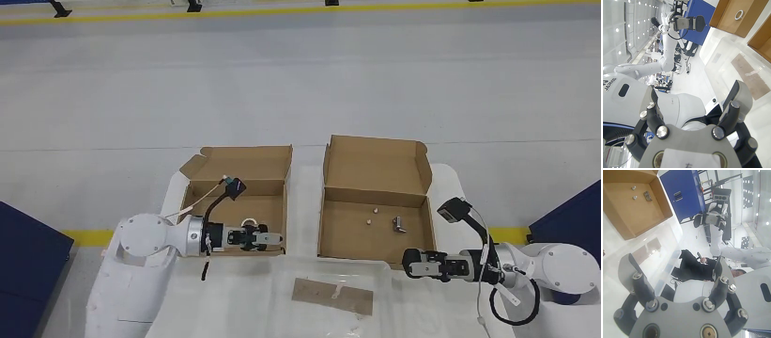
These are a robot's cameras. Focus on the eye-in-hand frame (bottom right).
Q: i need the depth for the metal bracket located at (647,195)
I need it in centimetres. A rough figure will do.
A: ~36 cm
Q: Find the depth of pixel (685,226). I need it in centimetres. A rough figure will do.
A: ~258 cm
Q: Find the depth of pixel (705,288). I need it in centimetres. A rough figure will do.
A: ~44 cm
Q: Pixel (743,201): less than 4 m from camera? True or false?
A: false
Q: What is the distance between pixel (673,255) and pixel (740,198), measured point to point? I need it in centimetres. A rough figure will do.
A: ~702 cm
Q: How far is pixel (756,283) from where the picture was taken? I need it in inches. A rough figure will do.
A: ~12 in
